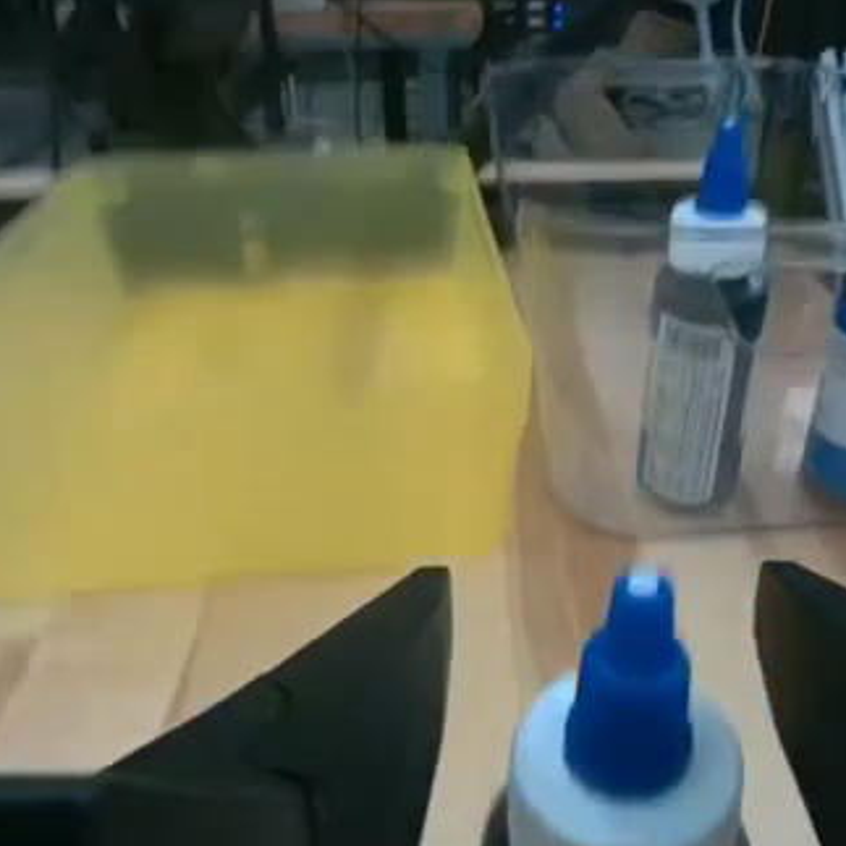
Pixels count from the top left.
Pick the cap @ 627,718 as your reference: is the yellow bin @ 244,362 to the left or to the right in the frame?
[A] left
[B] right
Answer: A
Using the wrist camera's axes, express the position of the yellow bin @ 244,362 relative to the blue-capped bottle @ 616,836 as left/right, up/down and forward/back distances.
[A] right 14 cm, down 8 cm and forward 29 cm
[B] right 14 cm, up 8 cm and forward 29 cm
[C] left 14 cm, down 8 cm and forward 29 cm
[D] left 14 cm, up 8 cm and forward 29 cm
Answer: D
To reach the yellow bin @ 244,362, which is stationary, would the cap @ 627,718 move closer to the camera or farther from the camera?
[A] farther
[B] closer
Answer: A
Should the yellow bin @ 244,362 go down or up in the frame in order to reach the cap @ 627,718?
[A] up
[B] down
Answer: B
